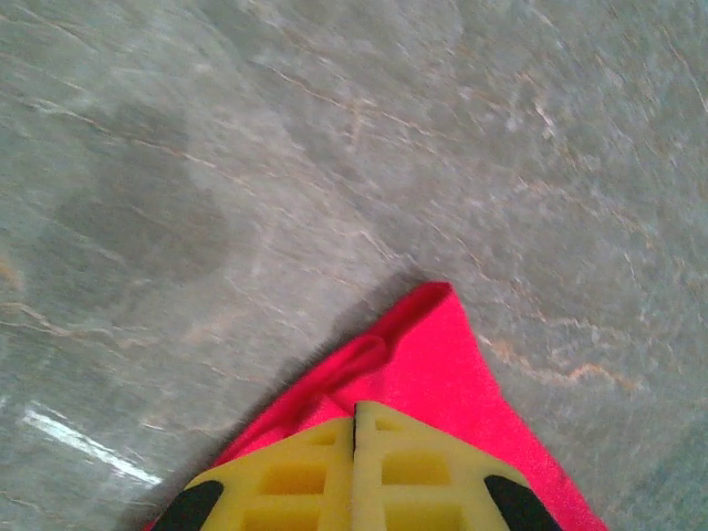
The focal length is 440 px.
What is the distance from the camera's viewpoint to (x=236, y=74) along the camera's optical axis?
0.509 ft

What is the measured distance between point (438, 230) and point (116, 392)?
154 millimetres

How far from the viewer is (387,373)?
19.3 cm

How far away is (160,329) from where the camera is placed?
0.167 metres

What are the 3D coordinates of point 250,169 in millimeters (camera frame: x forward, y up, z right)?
(166, 37, -37)

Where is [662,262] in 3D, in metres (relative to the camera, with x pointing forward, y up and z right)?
(0.296, 0.003, 0.215)

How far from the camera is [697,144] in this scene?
27.8 cm

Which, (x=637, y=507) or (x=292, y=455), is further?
(x=637, y=507)

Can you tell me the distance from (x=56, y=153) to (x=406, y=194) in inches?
5.27

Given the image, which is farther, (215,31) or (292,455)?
(215,31)

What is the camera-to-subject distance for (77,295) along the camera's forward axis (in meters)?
0.152

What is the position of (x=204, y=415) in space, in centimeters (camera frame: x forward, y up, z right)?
(18.4, -6.3, -6.1)

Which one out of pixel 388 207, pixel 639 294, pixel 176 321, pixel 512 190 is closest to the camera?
pixel 176 321

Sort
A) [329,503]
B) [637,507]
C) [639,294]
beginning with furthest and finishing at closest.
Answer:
[637,507] → [639,294] → [329,503]

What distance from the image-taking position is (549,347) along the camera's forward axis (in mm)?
268

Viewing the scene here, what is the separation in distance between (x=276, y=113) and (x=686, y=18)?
9.73 inches

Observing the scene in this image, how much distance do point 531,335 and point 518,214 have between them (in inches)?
3.03

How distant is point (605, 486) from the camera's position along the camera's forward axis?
341 millimetres

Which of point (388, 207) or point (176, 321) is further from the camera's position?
point (388, 207)

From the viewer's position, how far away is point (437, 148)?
0.198 meters

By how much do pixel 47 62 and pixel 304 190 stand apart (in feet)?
0.304

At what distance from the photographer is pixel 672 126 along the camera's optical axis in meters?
0.264

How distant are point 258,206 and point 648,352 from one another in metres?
0.308
